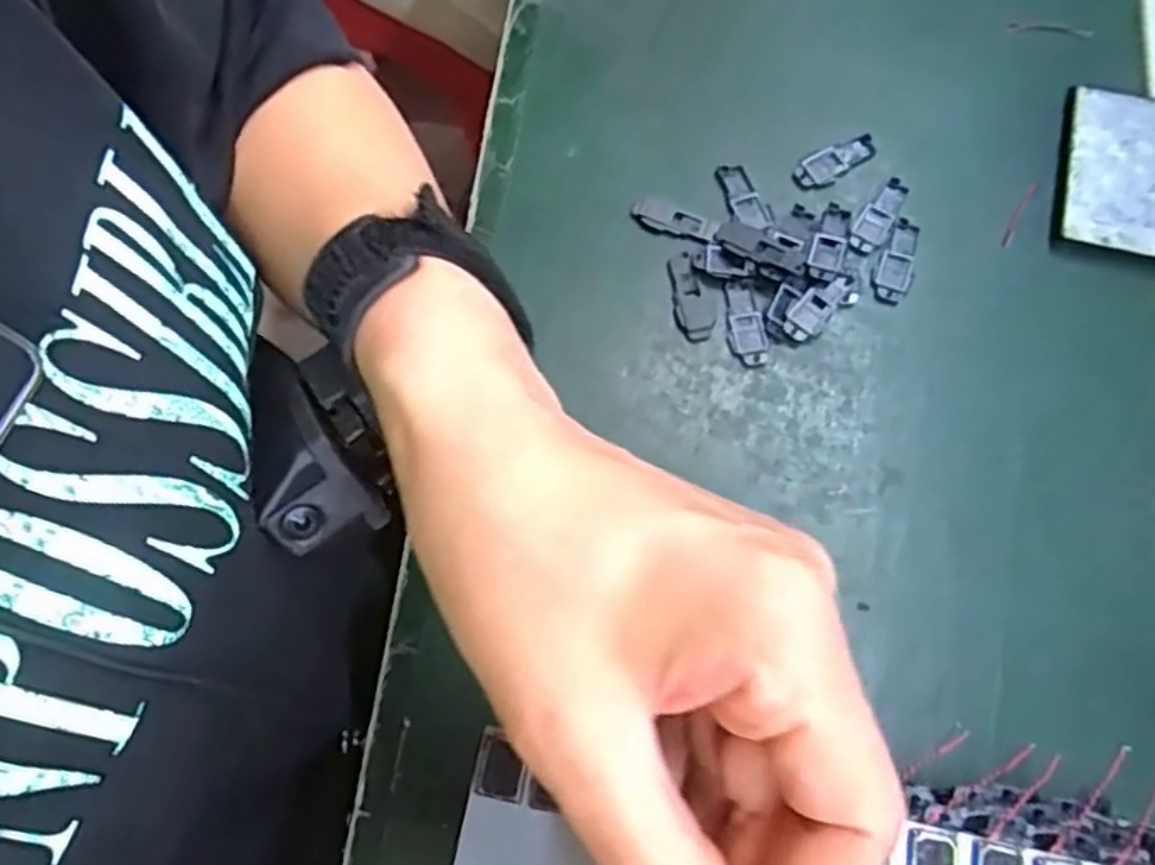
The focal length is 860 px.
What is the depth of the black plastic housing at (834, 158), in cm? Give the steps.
Edges: (793, 180), (875, 147)
Real size ~ 4.0 cm
Size in the image = sqrt((875 - 793)**2 + (180 - 147)**2) = 88 px
Distance = focal length * real size / size in the image = 860 * 4.0 / 88 = 39.1 cm
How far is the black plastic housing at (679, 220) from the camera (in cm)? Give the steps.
Edges: (633, 206), (714, 236)
Real size ~ 3.8 cm
Size in the image = sqrt((714 - 633)**2 + (236 - 206)**2) = 86 px
Distance = focal length * real size / size in the image = 860 * 3.8 / 86 = 38.0 cm
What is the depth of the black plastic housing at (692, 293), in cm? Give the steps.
Edges: (687, 253), (699, 341)
Real size ~ 3.8 cm
Size in the image = sqrt((699 - 687)**2 + (341 - 253)**2) = 89 px
Distance = focal length * real size / size in the image = 860 * 3.8 / 89 = 36.7 cm
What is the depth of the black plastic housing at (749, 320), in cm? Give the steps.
Edges: (734, 282), (754, 368)
Real size ~ 3.7 cm
Size in the image = sqrt((754 - 734)**2 + (368 - 282)**2) = 88 px
Distance = focal length * real size / size in the image = 860 * 3.7 / 88 = 36.2 cm
